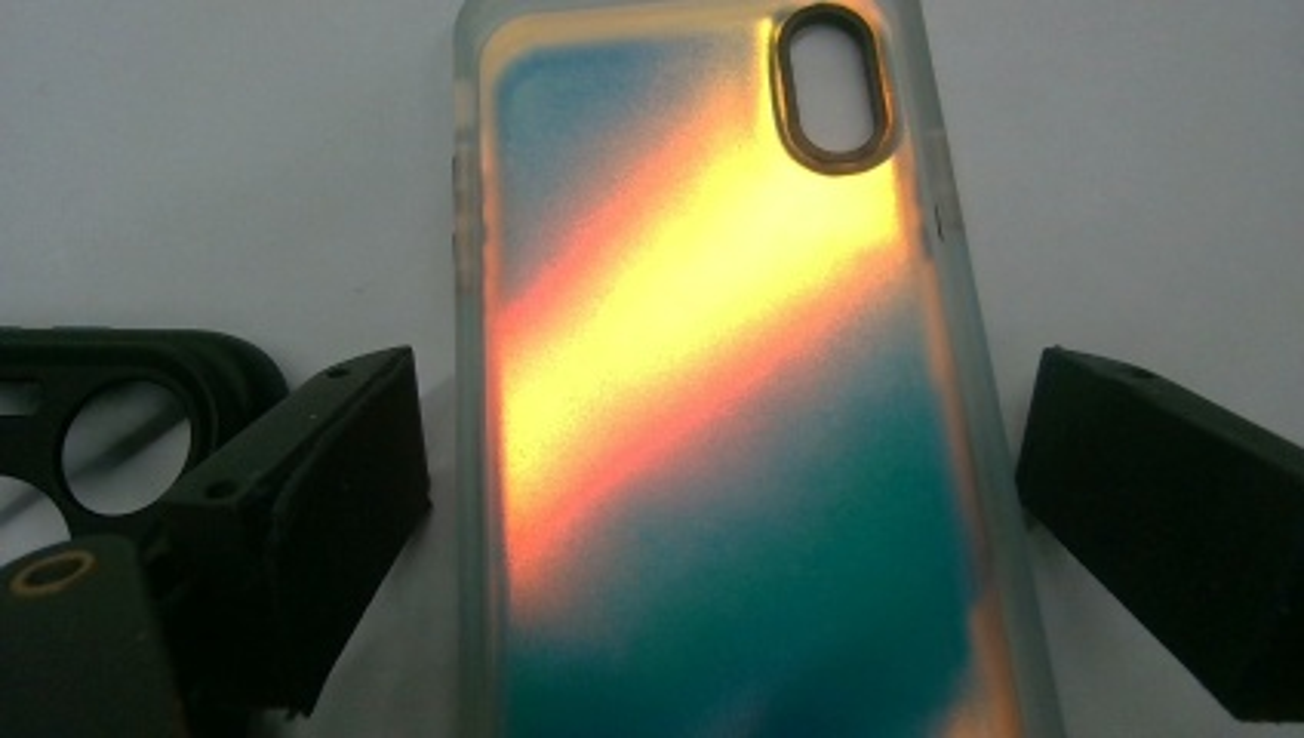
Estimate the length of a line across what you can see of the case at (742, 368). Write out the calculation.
Actual span ≈ 8.1 cm
Endpoints: (460, 370), (989, 367)
Span in the image = √((989 - 460)² + (370 - 367)²) = 529 px
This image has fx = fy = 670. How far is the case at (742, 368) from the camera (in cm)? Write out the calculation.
Depth = focal length × actual span / span in the image = 670 × 8.1 / 529 = 10.3 cm
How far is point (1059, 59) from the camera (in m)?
0.114
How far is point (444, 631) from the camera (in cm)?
8.9
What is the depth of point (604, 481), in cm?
9.8
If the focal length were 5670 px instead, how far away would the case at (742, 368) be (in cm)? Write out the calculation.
Depth = focal length × actual span / span in the image = 5670 × 8.1 / 529 = 86.8 cm
